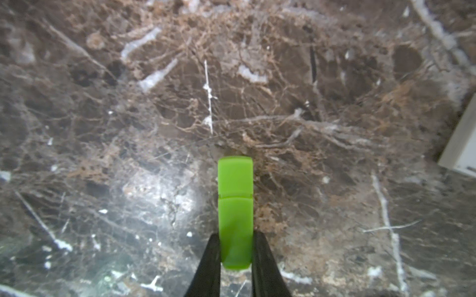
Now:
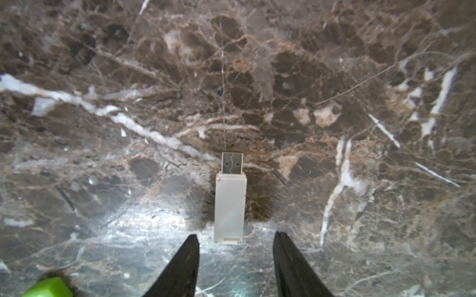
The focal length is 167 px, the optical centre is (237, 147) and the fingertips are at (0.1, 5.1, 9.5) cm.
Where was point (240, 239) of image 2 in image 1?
out of view
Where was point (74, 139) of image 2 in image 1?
[355, 0]
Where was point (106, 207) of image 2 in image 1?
[347, 91]
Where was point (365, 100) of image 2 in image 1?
out of view
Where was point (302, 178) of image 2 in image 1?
out of view
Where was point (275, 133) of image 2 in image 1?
out of view
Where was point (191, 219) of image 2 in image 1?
[422, 137]
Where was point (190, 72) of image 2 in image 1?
out of view
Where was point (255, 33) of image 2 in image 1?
out of view
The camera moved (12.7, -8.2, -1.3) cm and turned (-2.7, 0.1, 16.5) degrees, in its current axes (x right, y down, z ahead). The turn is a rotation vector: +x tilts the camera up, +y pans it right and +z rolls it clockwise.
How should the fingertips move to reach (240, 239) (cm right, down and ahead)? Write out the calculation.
Match in image 1: out of view, so can't triangulate
Depth by eye ≈ 10.1 cm
Right of the camera ≈ 0.2 cm
Down from the camera ≈ 5.2 cm
From the fingertips = (right, down, depth) - fingertips = (0.2, 5.2, 10.1) - (0.1, 5.1, 9.5) = (0.1, 0.1, 0.6) cm
Is that point where the fingertips would close? yes
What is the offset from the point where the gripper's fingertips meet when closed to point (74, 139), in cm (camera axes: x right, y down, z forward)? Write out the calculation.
Match in image 1: (355, 0)
Lens distortion: small
Without the rotation = (355, 0) rotated by (2.7, -0.1, -16.5) degrees = (310, -44)
Disparity in x = 310 - 74 = 236 px
Pixels from centre = 310 - 237 = 73 px
Depth = (focal length · move right - pixels from centre · move ahead) / disparity = (167 · 12.7 - 73 · (-1.3)) / 236 = (2120.9 - (-94.9)) / 236 = 2215.8 / 236 = 9.4 cm
Right of the camera = (x - centre x) · depth / focal length = (74 - 237) · 9.4 / 167 = -9.2 cm
Down from the camera = (y - centre y) · depth / focal length = (139 - 147) · 9.4 / 167 = -0.5 cm
From the fingertips = (right, down, depth) - fingertips = (-9.2, -0.5, 9.4) - (0.1, 5.1, 9.5) = (-9.3, -5.6, -0.1) cm
Is that point where the fingertips would close? no
